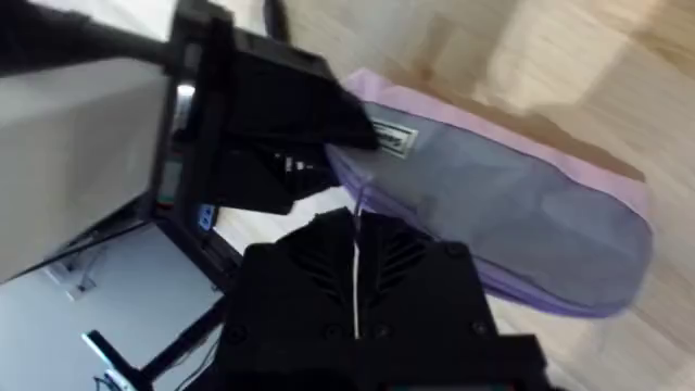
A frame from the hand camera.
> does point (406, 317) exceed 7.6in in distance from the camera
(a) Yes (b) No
b
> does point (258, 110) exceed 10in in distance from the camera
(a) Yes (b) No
b
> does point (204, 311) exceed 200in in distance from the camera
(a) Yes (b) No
b
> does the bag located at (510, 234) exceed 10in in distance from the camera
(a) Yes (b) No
b
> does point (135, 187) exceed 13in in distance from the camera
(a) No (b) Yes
a
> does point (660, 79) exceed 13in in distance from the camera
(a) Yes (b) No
b
